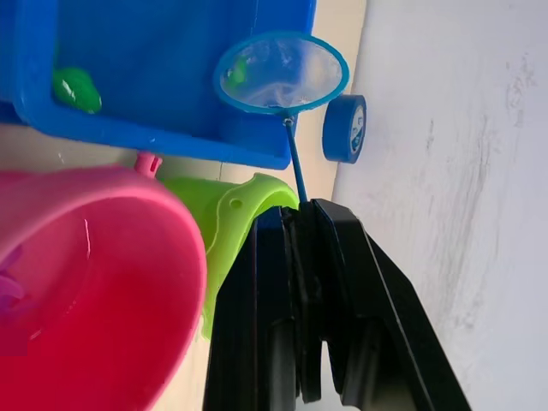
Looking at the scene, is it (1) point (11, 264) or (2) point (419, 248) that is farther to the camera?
(2) point (419, 248)

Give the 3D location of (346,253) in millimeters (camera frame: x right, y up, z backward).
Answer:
(14, -10, -65)

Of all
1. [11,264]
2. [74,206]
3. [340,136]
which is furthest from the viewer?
[340,136]

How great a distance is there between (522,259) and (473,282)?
8.6 cm

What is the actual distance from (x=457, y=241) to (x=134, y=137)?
607 mm

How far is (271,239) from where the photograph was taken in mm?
70

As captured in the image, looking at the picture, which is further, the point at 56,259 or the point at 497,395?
the point at 497,395

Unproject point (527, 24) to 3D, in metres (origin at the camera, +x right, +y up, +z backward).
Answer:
(0.400, 0.283, -0.524)

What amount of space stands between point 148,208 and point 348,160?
0.426m

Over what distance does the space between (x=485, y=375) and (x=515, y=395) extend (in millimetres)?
47

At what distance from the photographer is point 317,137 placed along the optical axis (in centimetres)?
48.6

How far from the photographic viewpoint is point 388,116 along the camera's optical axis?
0.636 metres

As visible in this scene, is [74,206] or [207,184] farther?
[207,184]

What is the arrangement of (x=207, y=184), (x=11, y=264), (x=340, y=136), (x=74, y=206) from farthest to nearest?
1. (x=340, y=136)
2. (x=207, y=184)
3. (x=11, y=264)
4. (x=74, y=206)

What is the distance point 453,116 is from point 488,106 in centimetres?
5.4

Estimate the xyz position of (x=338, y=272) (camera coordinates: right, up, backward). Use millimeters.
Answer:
(12, -13, -63)

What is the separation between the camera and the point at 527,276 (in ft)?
1.790

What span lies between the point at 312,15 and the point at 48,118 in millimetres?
236

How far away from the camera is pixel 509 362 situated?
0.559m

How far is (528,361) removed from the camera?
0.545m

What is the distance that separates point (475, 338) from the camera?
585 mm

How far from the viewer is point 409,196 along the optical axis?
63.1 cm

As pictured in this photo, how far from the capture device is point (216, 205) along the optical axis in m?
0.203
